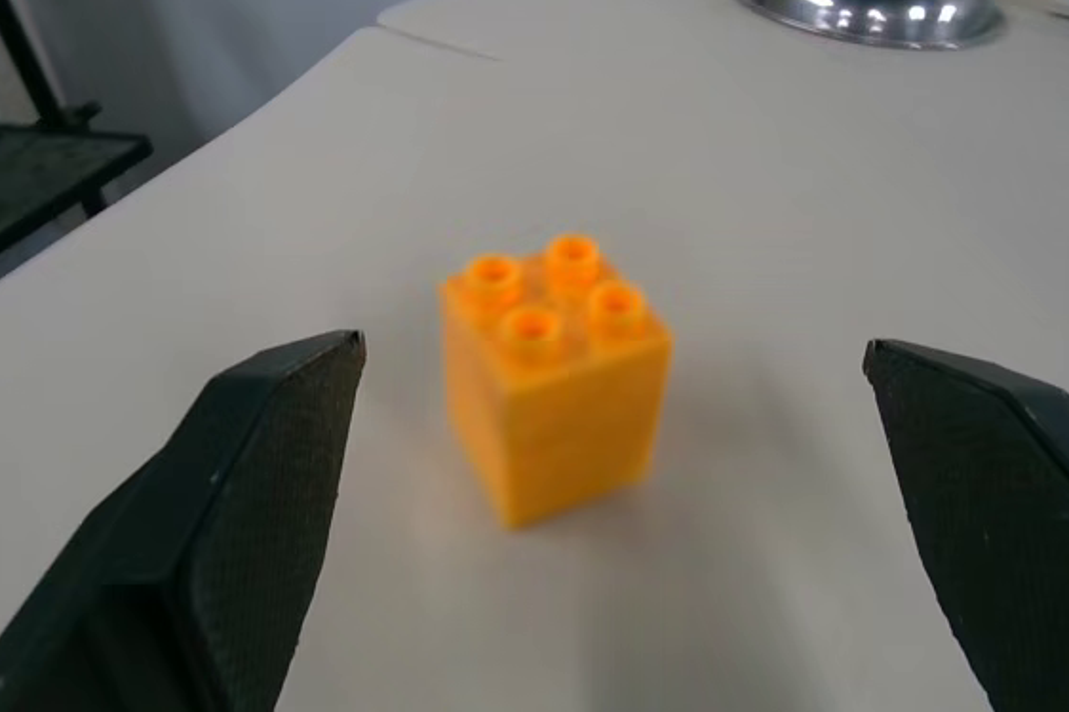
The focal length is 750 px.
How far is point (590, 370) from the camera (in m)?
0.134
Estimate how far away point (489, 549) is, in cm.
14.2
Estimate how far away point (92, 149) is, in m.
0.750
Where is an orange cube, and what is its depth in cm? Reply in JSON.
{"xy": [558, 349], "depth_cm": 13.6}
